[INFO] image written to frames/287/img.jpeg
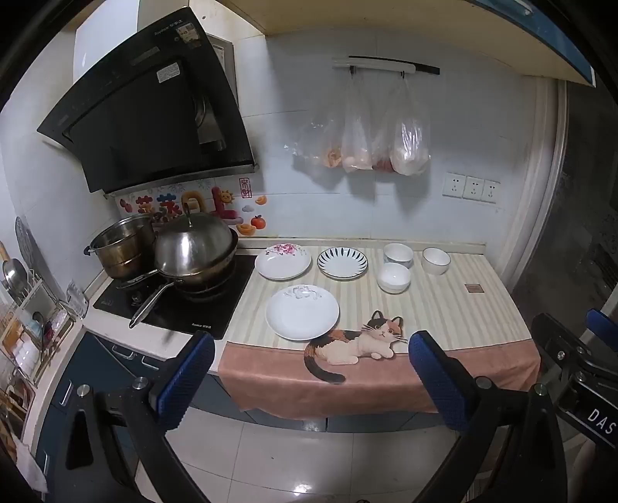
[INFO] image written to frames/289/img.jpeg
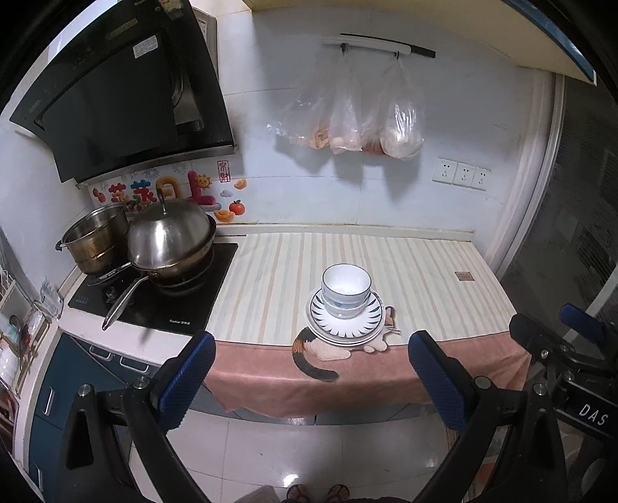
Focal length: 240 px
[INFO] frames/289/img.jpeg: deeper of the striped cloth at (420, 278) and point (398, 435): point (398, 435)
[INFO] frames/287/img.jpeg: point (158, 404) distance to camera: 2.4 inches
